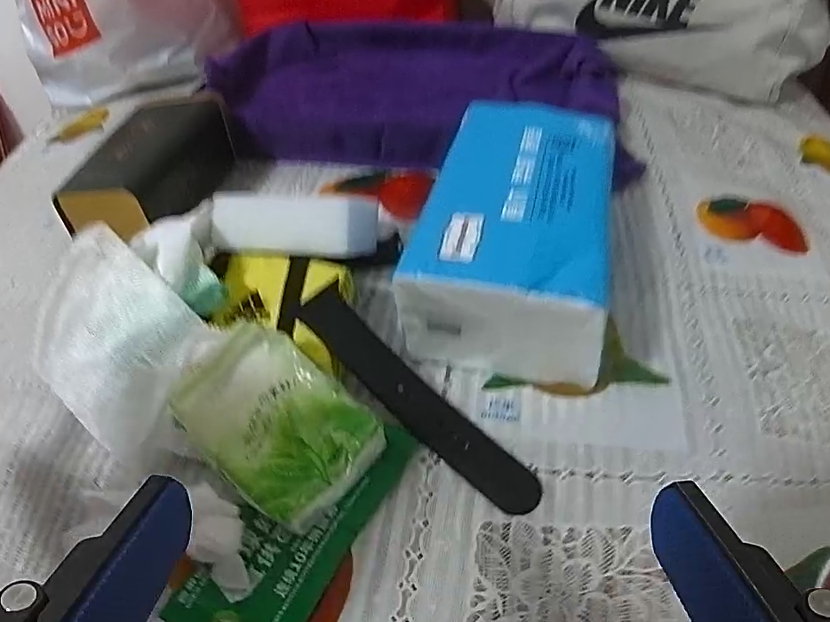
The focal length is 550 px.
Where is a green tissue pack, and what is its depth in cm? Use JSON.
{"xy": [275, 423], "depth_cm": 20.0}
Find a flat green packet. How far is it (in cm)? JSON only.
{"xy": [285, 583], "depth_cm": 18.6}
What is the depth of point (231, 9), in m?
0.539
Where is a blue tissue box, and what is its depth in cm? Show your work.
Location: (514, 235)
Edges: (415, 223), (610, 256)
Size in pixels = √((610 − 415)² + (256 − 223)²) = 198 px
True size ≈ 8.6 cm
Distance = focal length × true size / size in pixels = 550 × 8.6 / 198 = 23.9 cm
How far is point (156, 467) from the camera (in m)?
0.227
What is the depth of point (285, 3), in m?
0.493
